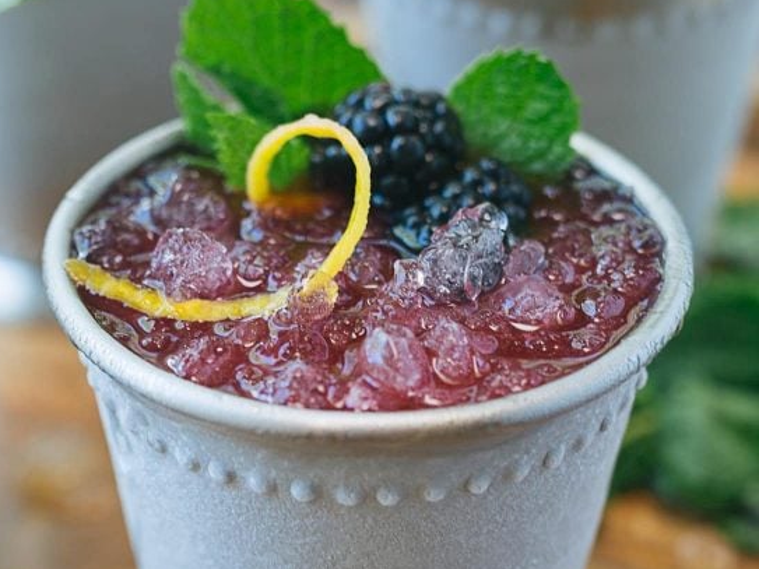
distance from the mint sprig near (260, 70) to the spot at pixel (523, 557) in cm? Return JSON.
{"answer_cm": 8.2}
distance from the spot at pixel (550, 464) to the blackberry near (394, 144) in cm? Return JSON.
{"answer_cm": 5.0}
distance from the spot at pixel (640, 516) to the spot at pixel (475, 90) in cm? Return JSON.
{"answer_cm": 10.9}
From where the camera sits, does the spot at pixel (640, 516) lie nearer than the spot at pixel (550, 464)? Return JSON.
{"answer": false}
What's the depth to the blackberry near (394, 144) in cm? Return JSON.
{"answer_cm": 33.9}
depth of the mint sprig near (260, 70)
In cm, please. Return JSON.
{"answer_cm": 35.8}
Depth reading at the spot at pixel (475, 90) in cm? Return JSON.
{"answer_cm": 35.2}
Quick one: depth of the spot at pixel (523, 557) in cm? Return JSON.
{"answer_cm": 33.5}
